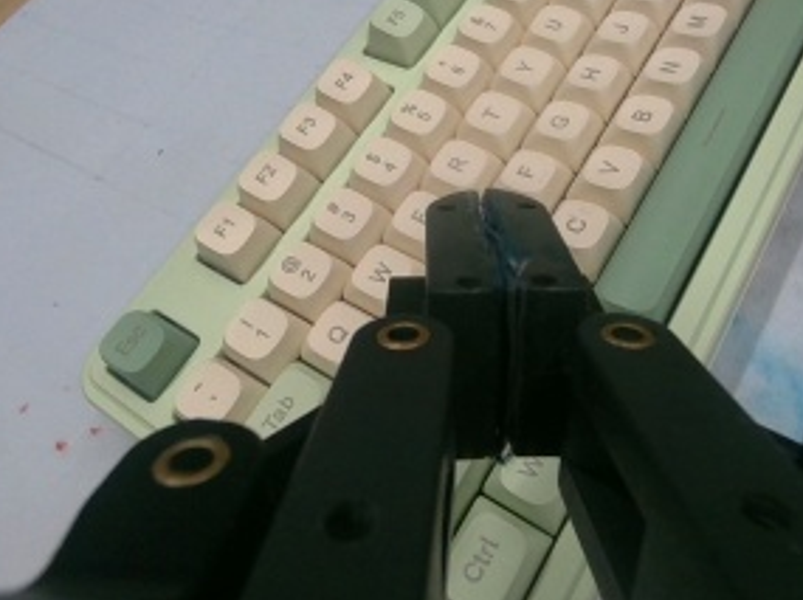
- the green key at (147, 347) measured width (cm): 1.9
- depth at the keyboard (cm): 17.0
